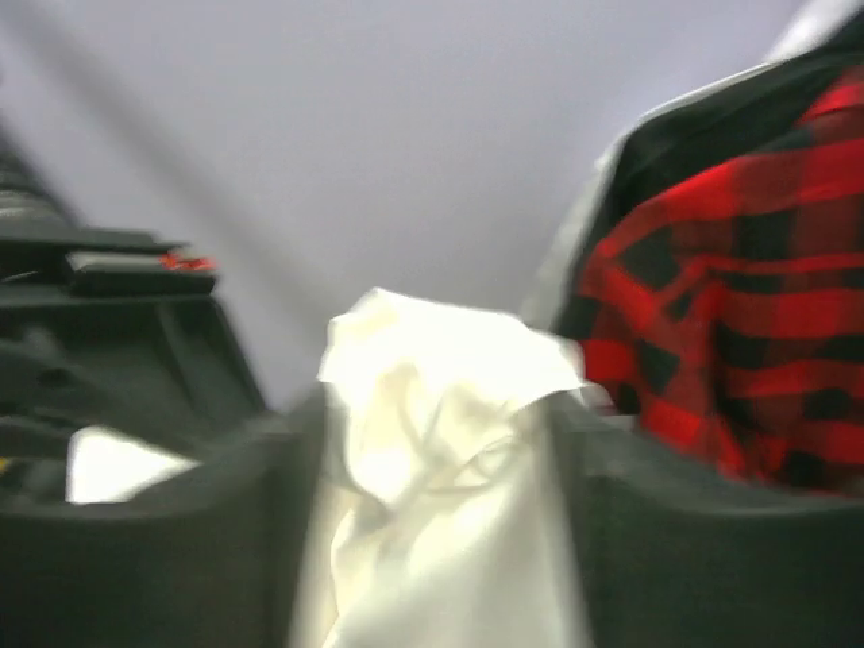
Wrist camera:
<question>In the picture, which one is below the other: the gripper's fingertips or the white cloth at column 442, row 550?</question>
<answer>The white cloth at column 442, row 550.</answer>
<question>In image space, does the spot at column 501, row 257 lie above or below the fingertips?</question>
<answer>Above.</answer>
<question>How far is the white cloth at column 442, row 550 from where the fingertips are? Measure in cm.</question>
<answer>4.3 centimeters.</answer>
